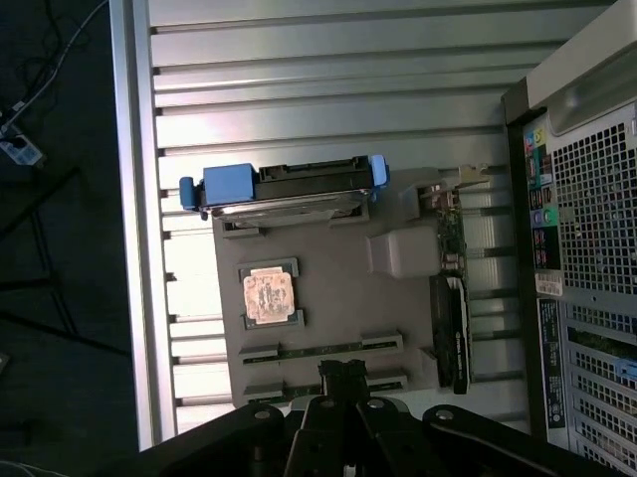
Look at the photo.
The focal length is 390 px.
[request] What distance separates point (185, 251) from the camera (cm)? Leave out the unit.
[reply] 37.1
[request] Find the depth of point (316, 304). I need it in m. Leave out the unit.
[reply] 0.362
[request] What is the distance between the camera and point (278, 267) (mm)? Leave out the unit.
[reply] 351
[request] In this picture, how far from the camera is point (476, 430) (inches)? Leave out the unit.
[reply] 3.6
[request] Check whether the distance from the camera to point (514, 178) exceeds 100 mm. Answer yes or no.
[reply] yes
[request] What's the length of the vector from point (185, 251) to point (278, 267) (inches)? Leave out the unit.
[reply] 3.7
